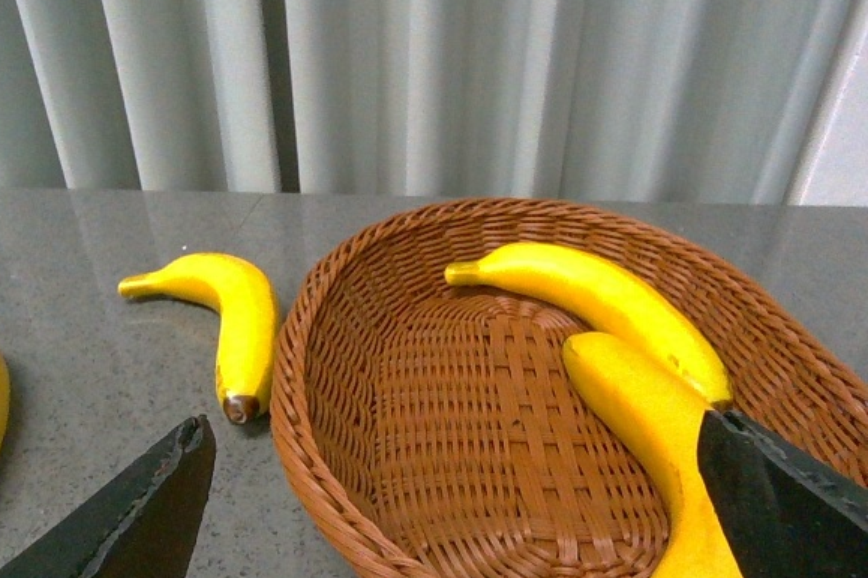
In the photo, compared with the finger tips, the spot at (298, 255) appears higher.
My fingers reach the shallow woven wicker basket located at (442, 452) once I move 0.018 m to the right, 0.147 m down and 0.142 m forward.
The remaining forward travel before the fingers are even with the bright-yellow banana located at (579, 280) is 0.261 m.
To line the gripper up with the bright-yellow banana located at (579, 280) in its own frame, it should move 0.113 m to the right and 0.114 m down.
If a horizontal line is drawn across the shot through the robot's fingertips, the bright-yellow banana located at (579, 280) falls above it.
